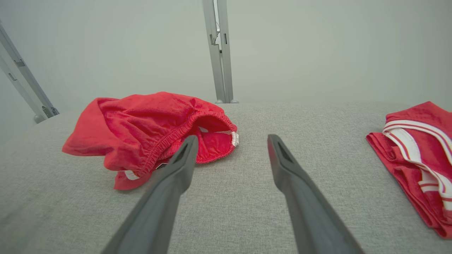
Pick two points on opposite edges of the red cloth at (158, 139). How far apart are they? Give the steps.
Real size: about 21.9 cm
Edge pixels: (62, 148), (236, 132)
Size in the image = sqrt((236 - 62)^2 + (148 - 132)^2) = 175 px
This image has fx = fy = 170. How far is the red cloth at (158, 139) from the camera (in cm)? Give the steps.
Distance = focal length * real size / size in the image = 170 * 21.9 / 175 = 21.3 cm
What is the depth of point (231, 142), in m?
0.27
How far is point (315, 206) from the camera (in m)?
0.06
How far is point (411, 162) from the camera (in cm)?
22.1
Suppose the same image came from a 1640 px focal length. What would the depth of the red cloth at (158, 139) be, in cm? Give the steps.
Distance = focal length * real size / size in the image = 1640 * 21.9 / 175 = 205.2 cm
